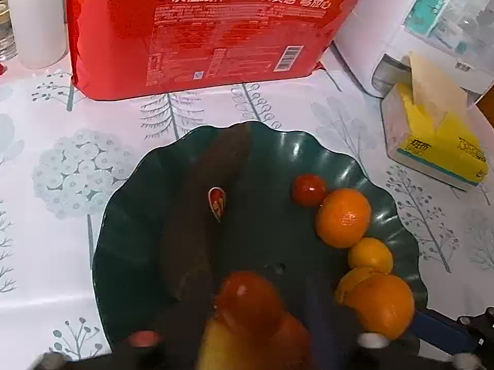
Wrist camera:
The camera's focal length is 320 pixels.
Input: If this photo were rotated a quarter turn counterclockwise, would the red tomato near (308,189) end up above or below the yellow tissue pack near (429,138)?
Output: below
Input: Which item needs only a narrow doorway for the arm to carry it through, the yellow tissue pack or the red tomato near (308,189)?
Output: the red tomato
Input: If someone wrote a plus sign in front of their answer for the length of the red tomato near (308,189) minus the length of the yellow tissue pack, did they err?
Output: yes
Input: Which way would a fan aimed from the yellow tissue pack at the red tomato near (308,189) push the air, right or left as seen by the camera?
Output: left
